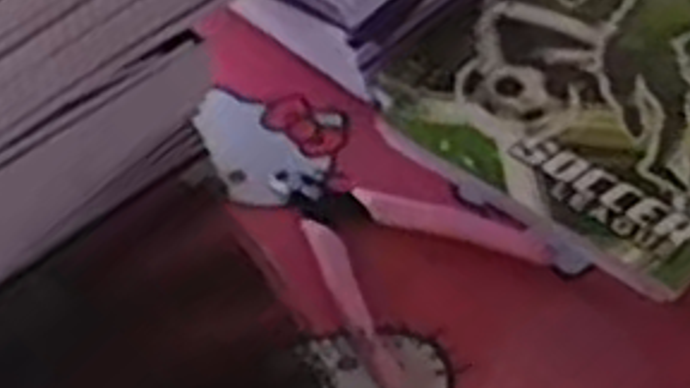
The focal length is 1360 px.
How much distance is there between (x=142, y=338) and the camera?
0.597 m

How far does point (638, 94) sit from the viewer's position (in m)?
0.612

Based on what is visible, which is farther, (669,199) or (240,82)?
(240,82)

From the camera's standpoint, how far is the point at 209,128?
2.144 ft

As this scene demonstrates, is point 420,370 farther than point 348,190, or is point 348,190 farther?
point 348,190

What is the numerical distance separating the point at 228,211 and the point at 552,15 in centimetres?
17.6

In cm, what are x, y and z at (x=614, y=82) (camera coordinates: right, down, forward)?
(12.0, -4.9, 61.8)

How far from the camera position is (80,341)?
58.8 cm

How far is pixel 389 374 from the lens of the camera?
564mm

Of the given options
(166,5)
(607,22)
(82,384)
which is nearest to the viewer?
(166,5)

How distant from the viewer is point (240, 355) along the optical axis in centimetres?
60.3

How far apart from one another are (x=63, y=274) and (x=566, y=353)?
0.220 metres

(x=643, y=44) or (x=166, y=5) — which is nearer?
(x=166, y=5)

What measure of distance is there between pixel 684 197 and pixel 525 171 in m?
0.066

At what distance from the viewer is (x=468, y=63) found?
620 mm

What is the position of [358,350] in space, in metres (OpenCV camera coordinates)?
(0.005, 0.065, 0.567)

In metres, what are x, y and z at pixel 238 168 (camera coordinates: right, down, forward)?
(-0.050, -0.012, 0.639)

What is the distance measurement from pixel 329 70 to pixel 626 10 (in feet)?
0.466

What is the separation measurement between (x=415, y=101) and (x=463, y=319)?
9.9cm

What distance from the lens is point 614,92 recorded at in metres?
0.614

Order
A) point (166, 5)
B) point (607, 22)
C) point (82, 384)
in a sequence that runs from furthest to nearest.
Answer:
point (607, 22) > point (82, 384) > point (166, 5)

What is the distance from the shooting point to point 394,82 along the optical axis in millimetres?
616

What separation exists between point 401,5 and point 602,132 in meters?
0.113
